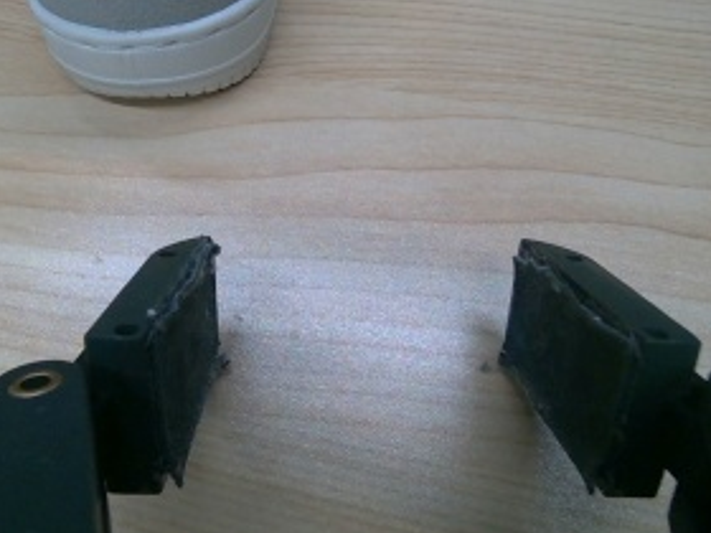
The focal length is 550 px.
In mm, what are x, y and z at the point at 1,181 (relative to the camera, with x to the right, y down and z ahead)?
(-82, -20, 121)

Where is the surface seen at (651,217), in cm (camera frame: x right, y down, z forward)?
(6.6, -1.1, 12.8)

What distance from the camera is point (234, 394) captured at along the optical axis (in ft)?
0.336

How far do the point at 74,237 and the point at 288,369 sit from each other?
5.6cm

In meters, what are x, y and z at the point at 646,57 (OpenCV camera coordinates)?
(0.079, -0.057, 0.154)

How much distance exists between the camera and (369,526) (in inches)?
3.68

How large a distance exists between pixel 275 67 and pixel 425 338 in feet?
0.271

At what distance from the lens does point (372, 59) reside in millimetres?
147

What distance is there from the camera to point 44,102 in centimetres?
13.4

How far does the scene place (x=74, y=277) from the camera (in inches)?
4.38

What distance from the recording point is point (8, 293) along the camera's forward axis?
10.9cm

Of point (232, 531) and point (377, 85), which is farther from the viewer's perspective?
point (377, 85)

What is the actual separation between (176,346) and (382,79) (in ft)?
0.321

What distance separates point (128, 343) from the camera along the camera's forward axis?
0.206 feet

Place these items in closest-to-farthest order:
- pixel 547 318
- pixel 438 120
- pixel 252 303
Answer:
pixel 547 318 → pixel 252 303 → pixel 438 120

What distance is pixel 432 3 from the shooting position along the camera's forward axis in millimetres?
160

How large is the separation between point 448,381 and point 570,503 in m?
0.029

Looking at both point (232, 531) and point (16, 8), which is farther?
point (16, 8)

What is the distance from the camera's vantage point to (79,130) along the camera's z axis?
130 mm

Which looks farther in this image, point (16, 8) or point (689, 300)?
point (16, 8)

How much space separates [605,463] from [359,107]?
9.9cm

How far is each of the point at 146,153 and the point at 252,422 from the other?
0.069m

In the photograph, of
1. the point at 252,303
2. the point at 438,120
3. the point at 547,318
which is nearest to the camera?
the point at 547,318
